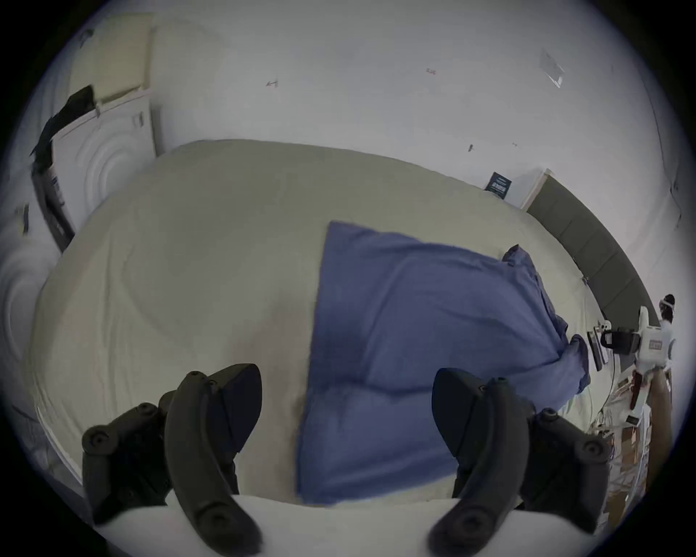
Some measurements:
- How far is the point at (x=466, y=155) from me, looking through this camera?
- 0.822 metres
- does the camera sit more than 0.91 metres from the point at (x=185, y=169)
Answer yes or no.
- no
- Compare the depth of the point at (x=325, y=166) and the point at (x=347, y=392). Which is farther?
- the point at (x=325, y=166)
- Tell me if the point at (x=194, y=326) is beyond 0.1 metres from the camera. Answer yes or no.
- yes
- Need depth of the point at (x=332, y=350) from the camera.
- 0.225 metres
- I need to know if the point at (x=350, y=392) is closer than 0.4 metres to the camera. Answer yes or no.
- yes
